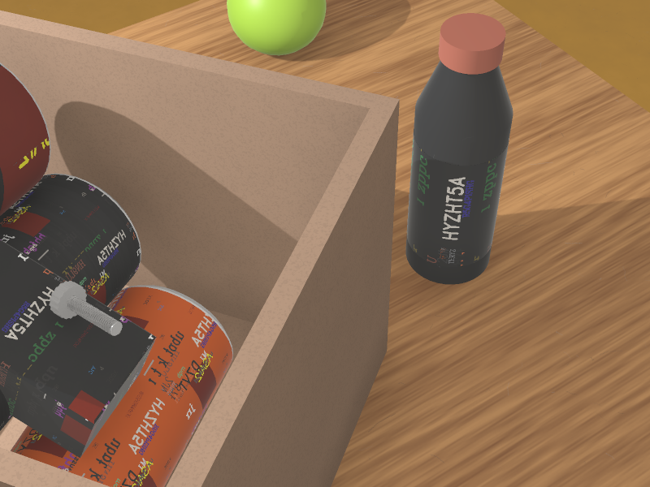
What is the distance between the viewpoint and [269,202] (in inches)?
17.40

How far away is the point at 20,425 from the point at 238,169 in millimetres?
174

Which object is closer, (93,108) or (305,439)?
(305,439)

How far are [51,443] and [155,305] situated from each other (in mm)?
80

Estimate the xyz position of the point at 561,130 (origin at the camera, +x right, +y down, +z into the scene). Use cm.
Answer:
(15.4, -7.4, 62.5)

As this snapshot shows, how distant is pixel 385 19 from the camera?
2.340 ft

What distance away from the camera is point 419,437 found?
47.2cm

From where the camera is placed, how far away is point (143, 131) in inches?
17.26

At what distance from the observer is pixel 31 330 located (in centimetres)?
37.2

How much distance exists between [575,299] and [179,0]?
65.04 inches

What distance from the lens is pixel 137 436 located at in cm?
40.6

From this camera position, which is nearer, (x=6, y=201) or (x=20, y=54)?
(x=6, y=201)

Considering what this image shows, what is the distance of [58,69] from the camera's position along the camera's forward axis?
0.43 meters

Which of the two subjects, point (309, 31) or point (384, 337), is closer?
point (384, 337)

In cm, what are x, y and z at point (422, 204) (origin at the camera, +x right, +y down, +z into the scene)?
(5.1, -2.1, 50.3)

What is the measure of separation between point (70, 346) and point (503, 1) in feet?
5.83

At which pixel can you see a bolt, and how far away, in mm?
(76, 303), 371 mm

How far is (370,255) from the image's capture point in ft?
1.33
